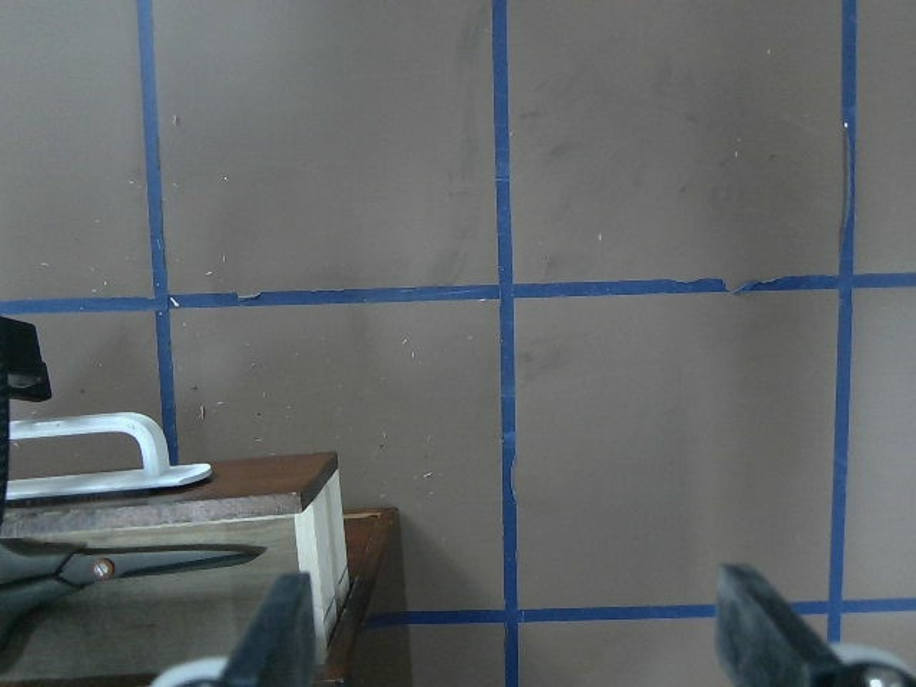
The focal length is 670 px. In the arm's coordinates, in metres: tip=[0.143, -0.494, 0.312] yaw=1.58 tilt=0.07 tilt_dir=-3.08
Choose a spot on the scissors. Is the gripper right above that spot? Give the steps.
Scissors: pixel (39, 571)
Where the gripper would land: (484, 414)
Gap right in the picture ≈ -0.204 m
Gap up in the picture ≈ -0.043 m
Picture right, in the arm's axes = (cos(yaw), sin(yaw)) = (cos(1.58), sin(1.58)) = (-0.009, 1.000)
Picture up, in the arm's axes = (-sin(yaw), cos(yaw)) = (-1.000, -0.009)
Move = gap right * picture right + gap up * picture up = -0.204 * (-0.009, 1.000) + (-0.043) * (-1.000, -0.009) = (0.045, -0.204) m
Target = tip + move = (0.143, -0.494) + (0.045, -0.204) = (0.188, -0.698) m
Distance to move = sqrt(0.045^2 + (-0.204)^2) = 0.209 m
Lined up (within 0.02 m)? 0.209 >= 0.02, so no
